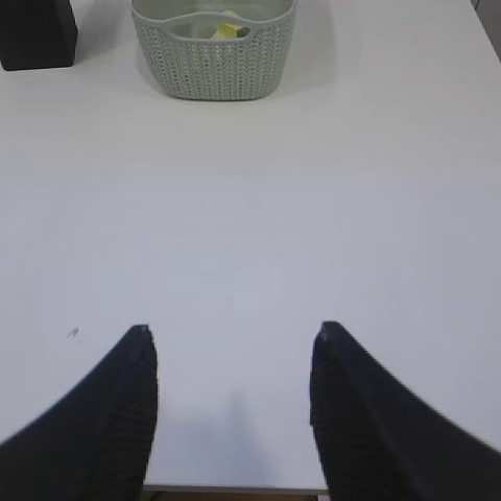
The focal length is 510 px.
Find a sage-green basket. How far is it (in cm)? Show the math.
Location: (213, 57)
Edges: (142, 51), (288, 51)
Size in the image = 288 − 142 = 146 px
Physical size ≈ 13.7 cm
Depth = focal length × physical size ÷ size in the image = 510 × 13.7 ÷ 146 = 47.9 cm
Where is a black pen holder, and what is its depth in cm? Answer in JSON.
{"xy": [28, 31], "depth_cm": 52.0}
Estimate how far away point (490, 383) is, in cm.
33.8
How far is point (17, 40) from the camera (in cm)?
52.6
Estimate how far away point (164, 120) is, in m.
0.500
